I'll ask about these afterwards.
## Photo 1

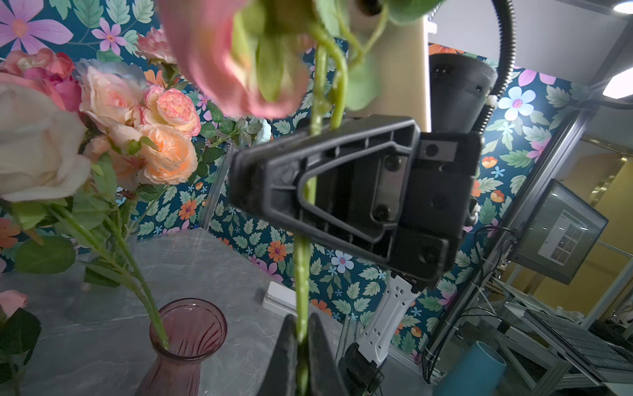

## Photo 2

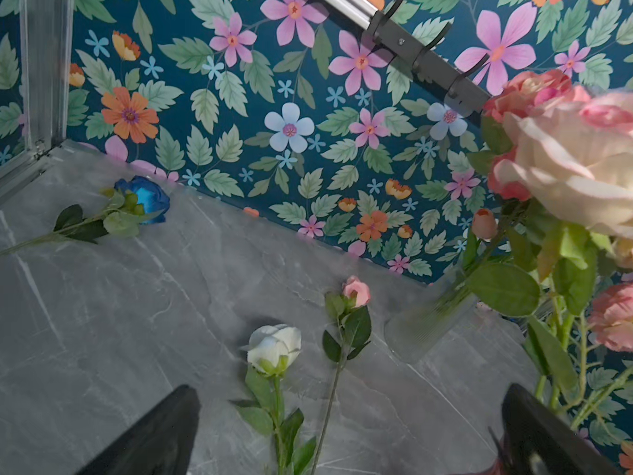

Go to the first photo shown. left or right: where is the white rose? Left.
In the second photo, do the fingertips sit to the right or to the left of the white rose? Left.
